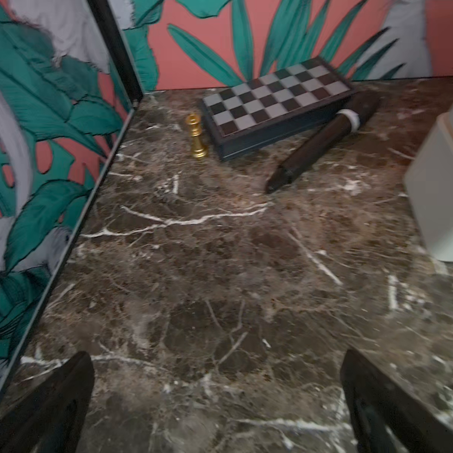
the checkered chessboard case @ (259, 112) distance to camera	42.0 cm
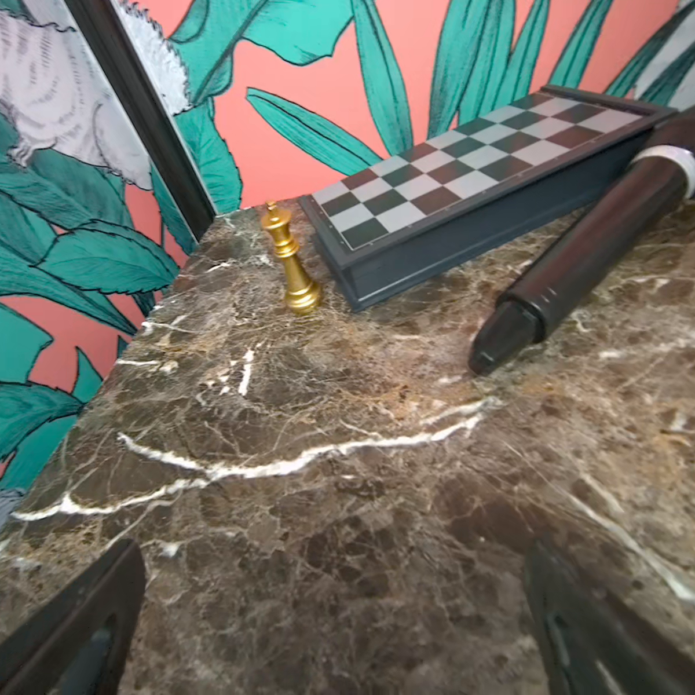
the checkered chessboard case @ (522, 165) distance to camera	27.4 cm
